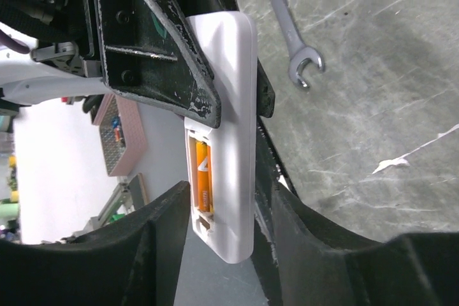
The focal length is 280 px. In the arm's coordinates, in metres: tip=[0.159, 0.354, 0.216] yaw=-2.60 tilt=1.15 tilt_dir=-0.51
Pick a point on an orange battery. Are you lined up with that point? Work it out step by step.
Orange battery: pixel (202, 162)
Going straight down, the gripper lands at: (229, 186)
Offset right in the picture: about -0.005 m
Offset up in the picture: about 0.013 m
Picture right, in the arm's axes = (cos(yaw), sin(yaw)) = (cos(-2.60), sin(-2.60)) = (-0.857, -0.516)
Picture up, in the arm's axes = (-sin(yaw), cos(yaw)) = (0.516, -0.857)
Move = offset right * picture right + offset up * picture up = -0.005 * (-0.857, -0.516) + 0.013 * (0.516, -0.857) = (0.011, -0.009) m
Target = tip + move = (0.159, 0.354) + (0.011, -0.009) = (0.170, 0.345) m
Distance to move = sqrt(0.011^2 + (-0.009)^2) = 0.014 m
Lined up (within 0.02 m)? 0.014 < 0.02, so yes
